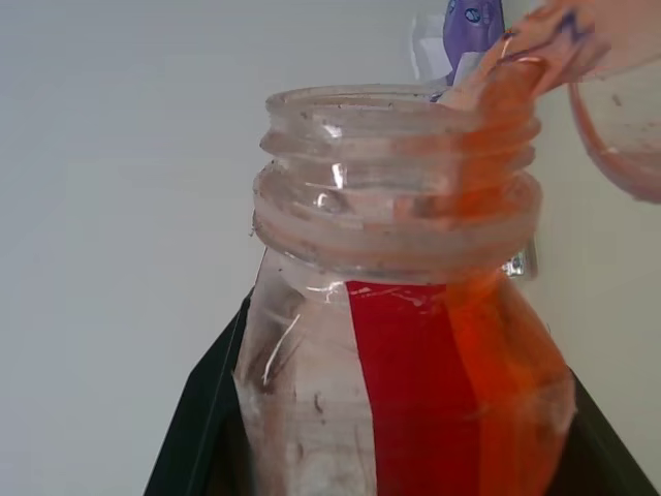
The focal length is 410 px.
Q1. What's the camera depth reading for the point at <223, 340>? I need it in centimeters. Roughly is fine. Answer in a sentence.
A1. The distance between the lens and the point at <223, 340> is 8 centimetres.

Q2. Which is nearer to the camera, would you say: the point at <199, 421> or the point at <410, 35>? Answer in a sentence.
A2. In the comparison between the point at <199, 421> and the point at <410, 35>, the closer to the camera is the point at <199, 421>.

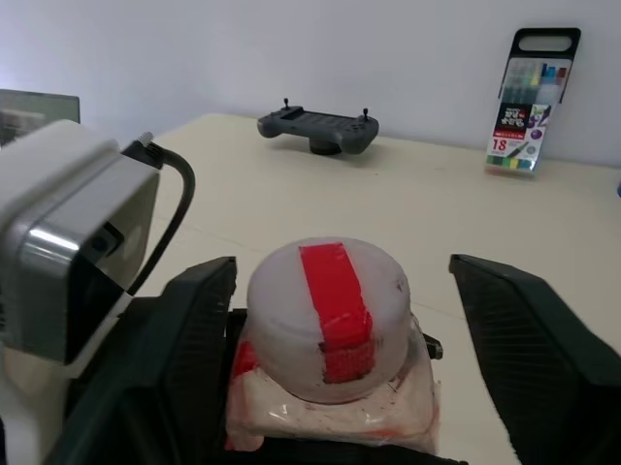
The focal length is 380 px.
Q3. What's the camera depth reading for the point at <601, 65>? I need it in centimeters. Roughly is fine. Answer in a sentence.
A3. The distance between the lens and the point at <601, 65> is 51 centimetres.

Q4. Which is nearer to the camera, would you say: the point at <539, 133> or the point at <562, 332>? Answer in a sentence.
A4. In the comparison between the point at <539, 133> and the point at <562, 332>, the closer to the camera is the point at <562, 332>.

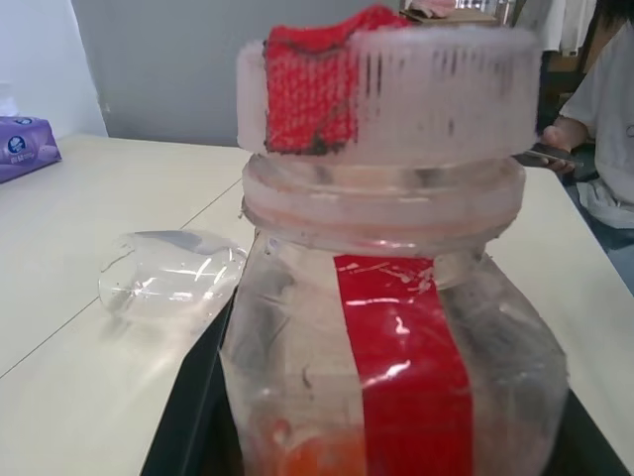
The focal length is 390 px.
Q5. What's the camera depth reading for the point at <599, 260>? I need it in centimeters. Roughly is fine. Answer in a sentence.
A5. The distance between the lens and the point at <599, 260> is 34 centimetres.

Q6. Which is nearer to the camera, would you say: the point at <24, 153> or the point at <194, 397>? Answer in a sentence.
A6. In the comparison between the point at <24, 153> and the point at <194, 397>, the closer to the camera is the point at <194, 397>.

